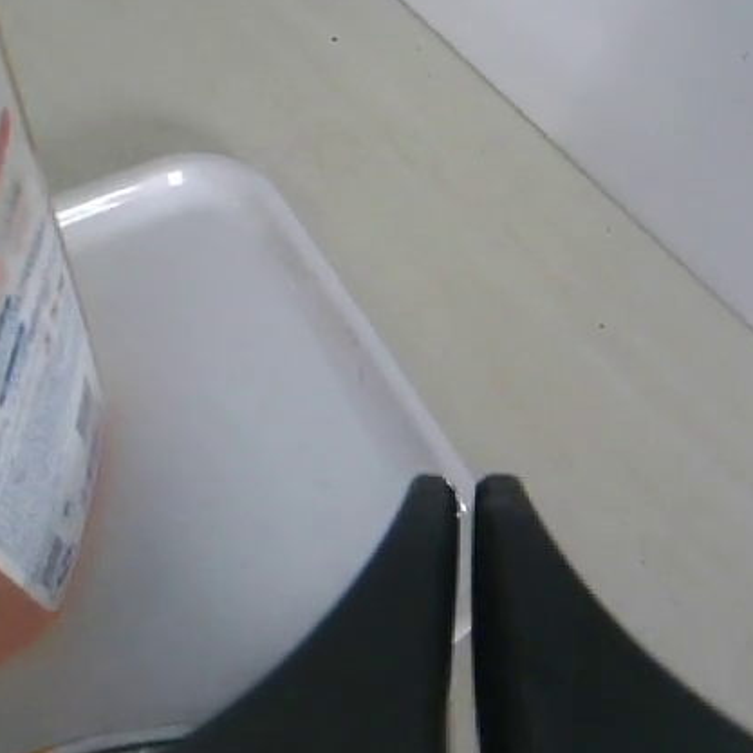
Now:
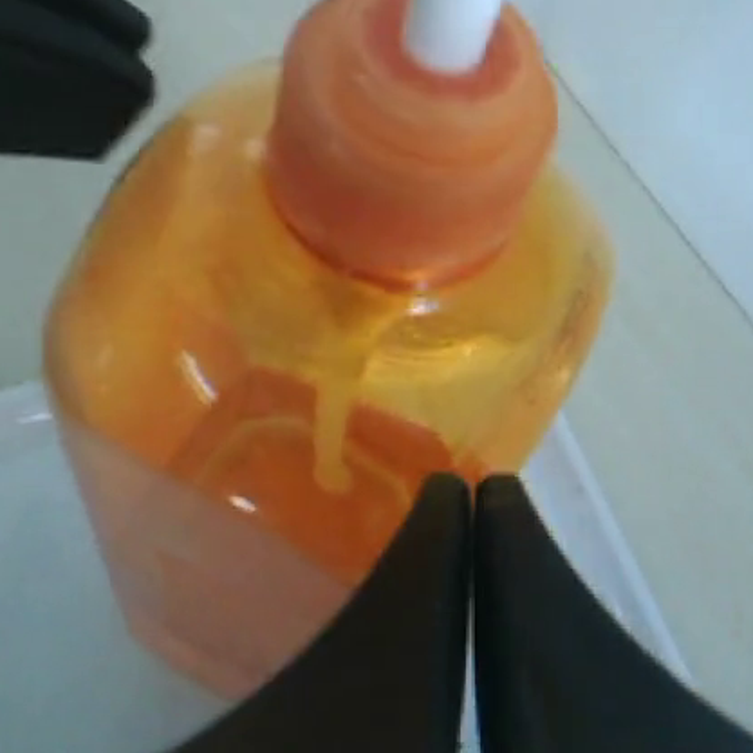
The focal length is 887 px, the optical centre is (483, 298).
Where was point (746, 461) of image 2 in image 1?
[538, 290]
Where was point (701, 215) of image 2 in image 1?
[461, 38]
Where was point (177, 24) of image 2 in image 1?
out of view
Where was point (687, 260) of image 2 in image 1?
[454, 91]
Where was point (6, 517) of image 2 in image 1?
out of view
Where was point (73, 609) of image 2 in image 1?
out of view
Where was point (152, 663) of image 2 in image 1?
out of view
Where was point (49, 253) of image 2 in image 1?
out of view
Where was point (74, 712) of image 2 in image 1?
out of view
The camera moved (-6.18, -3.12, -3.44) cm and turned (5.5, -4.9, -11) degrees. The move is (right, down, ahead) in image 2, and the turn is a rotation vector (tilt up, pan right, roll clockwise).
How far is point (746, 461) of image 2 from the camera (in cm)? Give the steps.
In image 1: (538, 290)
Lens distortion: small
With the camera's turn undone = (538, 290) rotated by (-5.5, 4.9, 11) degrees = (607, 393)
Parallax in x = 607 - 746 = -139 px
Pixels from centre = 607 - 483 = 124 px
Depth = (focal length × move right - pixels from centre × move ahead) / parallax = (887 × (-6.18) - 124 × (-3.44)) / (-139) = (-5481.66 - (-426.56)) / (-139) = -5055.1 / (-139) = 36.4 cm
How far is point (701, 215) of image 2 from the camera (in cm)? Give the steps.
In image 1: (461, 38)
Lens distortion: small
With the camera's turn undone = (461, 38) rotated by (-5.5, 4.9, 11) degrees = (577, 135)
Parallax in x = 577 - 701 = -124 px
Pixels from centre = 577 - 483 = 94 px
Depth = (focal length × move right - pixels from centre × move ahead) / parallax = (887 × (-6.18) - 94 × (-3.44)) / (-124) = (-5481.66 - (-323.36)) / (-124) = -5158.3 / (-124) = 41.6 cm
